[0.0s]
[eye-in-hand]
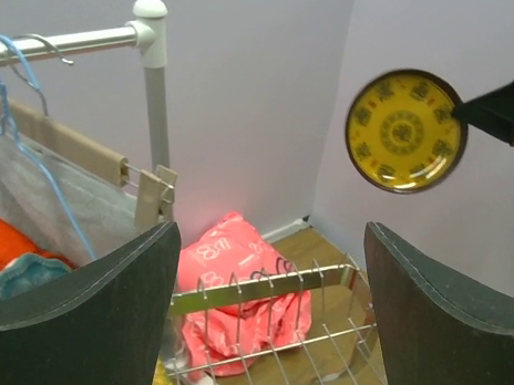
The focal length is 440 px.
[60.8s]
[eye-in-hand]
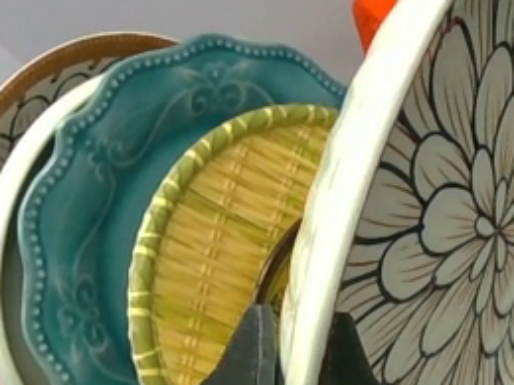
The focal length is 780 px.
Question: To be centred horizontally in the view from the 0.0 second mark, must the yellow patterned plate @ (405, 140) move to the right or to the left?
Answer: left

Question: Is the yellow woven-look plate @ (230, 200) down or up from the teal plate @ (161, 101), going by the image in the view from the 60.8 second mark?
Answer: down

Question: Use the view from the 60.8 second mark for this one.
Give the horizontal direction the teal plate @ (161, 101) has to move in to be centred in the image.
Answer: right

